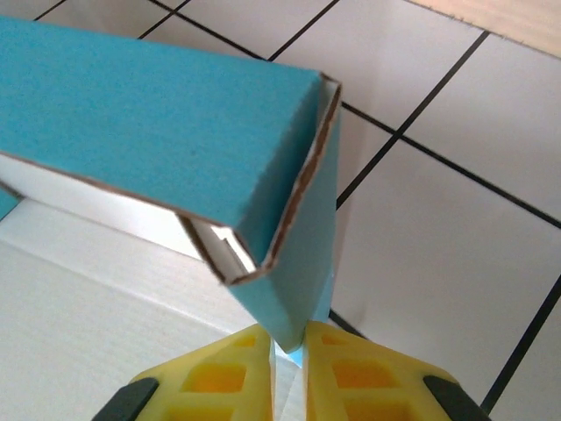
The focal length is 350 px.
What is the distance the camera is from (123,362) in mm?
160

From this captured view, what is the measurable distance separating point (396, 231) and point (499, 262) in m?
0.05

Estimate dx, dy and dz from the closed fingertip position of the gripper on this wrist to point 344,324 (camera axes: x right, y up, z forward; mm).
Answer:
(27, -15, 61)

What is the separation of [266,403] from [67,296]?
15.7 centimetres

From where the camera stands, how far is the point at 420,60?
21.3 centimetres

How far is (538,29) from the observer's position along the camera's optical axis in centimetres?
19.6

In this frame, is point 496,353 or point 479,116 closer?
point 496,353

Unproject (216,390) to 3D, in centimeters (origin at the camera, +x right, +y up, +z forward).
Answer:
(-1.3, -3.7, 7.2)

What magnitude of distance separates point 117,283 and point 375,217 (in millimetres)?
136

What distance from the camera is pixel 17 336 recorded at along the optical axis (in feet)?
0.56

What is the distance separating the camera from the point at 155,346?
161 millimetres

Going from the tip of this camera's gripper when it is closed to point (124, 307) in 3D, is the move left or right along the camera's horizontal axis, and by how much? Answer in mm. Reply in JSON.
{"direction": "left", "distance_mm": 80}

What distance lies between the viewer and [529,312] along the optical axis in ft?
0.48

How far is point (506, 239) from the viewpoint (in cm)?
16.0

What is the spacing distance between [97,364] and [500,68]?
0.27 meters

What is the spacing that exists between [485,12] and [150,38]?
227mm

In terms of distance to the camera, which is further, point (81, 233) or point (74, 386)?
point (81, 233)

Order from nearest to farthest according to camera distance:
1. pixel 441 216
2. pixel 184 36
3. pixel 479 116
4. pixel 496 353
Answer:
pixel 496 353, pixel 441 216, pixel 479 116, pixel 184 36

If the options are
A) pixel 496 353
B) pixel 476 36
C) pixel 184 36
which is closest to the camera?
pixel 496 353

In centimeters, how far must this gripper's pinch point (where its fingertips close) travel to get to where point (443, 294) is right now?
9.4

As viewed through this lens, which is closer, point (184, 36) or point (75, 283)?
point (75, 283)

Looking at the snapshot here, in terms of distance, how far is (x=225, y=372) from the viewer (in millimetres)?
71

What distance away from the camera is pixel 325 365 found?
0.07 metres

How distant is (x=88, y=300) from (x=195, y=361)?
0.13m

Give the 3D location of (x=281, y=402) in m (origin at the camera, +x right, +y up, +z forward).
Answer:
(0.001, -0.079, 0.145)

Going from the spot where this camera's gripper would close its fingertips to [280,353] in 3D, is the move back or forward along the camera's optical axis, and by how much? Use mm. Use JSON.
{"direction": "forward", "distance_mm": 57}

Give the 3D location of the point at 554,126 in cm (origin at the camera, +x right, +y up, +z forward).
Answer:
(14.5, 4.6, 18.1)
